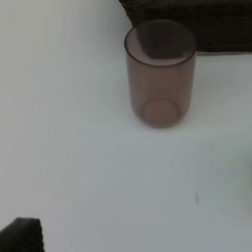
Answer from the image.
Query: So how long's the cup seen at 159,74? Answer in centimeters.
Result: around 10.9 centimeters
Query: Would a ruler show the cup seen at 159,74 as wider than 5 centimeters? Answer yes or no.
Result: Yes.
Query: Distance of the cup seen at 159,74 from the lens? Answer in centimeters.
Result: Maybe 40.5 centimeters.
